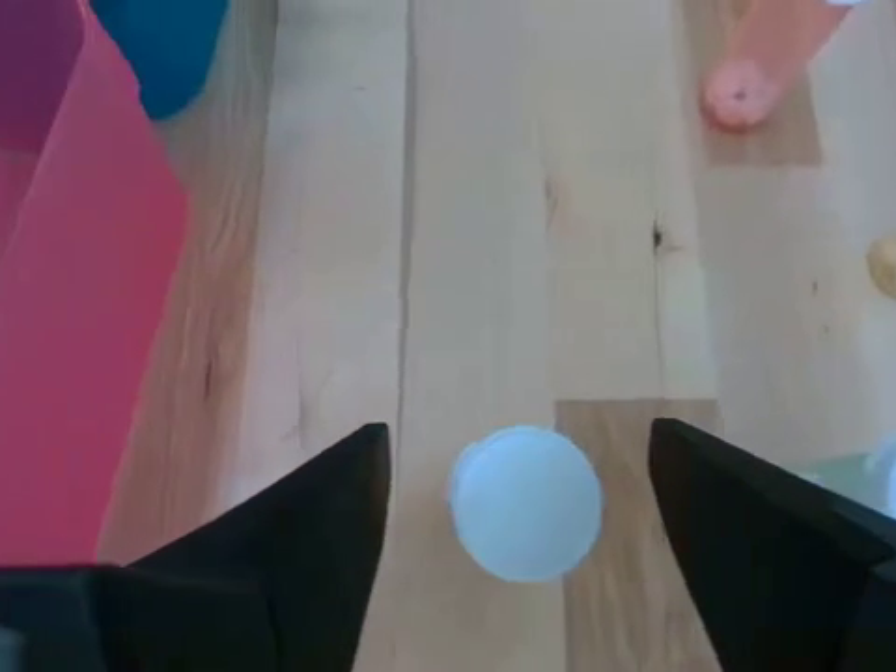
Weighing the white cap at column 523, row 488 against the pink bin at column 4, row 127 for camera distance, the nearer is the white cap.
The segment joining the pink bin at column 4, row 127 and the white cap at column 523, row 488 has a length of 7.3 inches.
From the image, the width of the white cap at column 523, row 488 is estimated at 1.0 inches.
